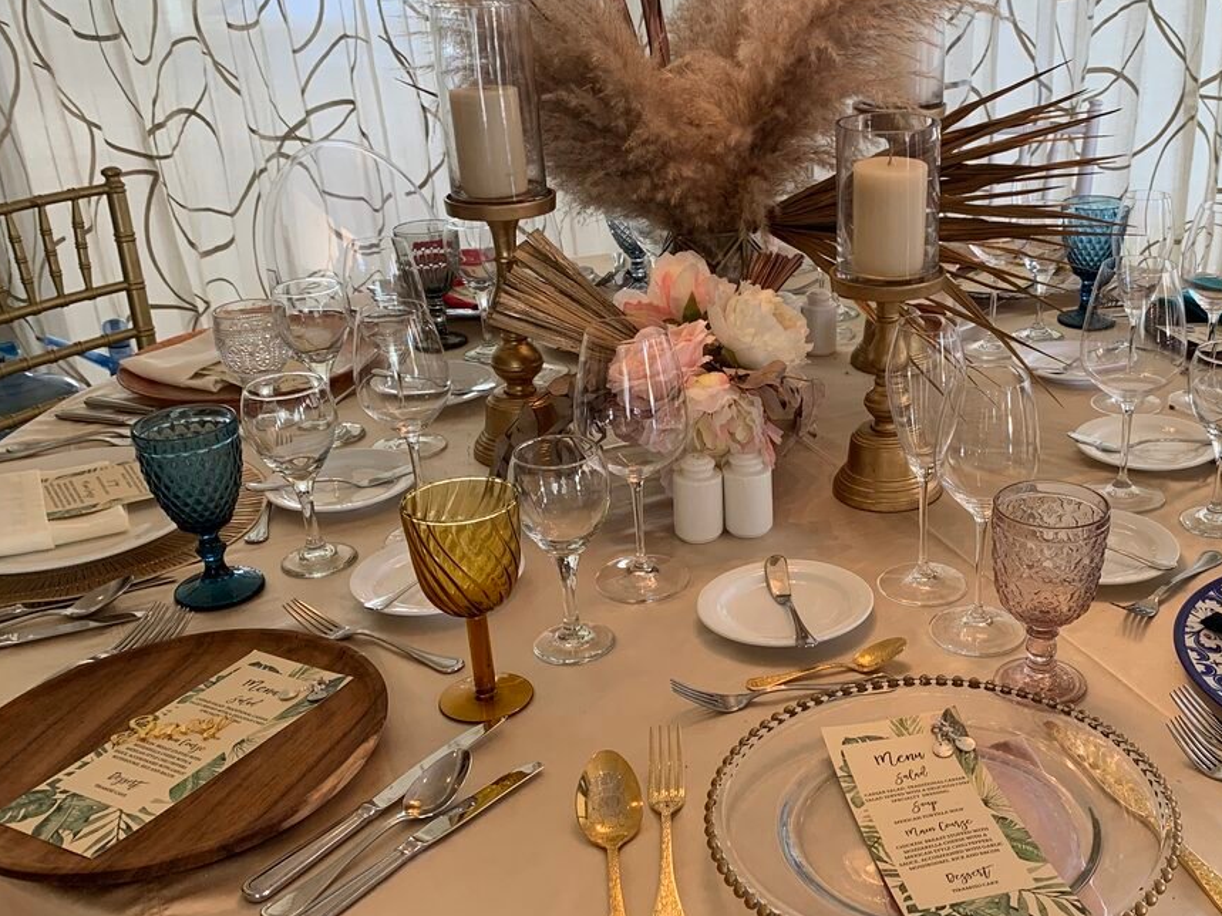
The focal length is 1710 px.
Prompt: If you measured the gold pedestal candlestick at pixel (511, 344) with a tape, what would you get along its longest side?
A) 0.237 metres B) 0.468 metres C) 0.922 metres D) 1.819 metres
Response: A

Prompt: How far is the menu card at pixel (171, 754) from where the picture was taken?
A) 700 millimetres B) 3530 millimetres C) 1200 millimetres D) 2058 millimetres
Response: C

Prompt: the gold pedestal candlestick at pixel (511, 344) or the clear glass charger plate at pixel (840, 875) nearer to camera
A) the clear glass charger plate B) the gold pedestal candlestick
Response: A

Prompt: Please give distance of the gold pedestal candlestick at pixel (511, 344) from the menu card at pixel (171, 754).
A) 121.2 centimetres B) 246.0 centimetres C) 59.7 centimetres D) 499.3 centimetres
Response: C

